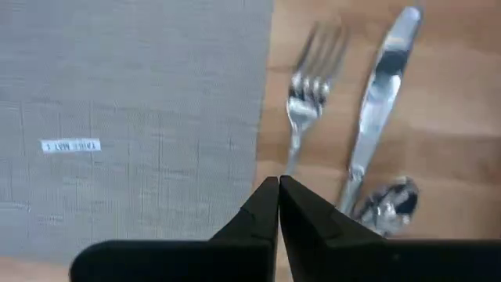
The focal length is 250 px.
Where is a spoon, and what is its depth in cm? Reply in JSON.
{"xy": [389, 200], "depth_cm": 19.3}
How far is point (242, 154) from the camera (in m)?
0.193
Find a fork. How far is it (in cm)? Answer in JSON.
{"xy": [310, 97], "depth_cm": 18.3}
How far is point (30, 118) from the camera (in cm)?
19.6
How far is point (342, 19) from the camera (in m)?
0.173
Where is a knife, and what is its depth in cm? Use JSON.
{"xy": [377, 102], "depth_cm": 18.1}
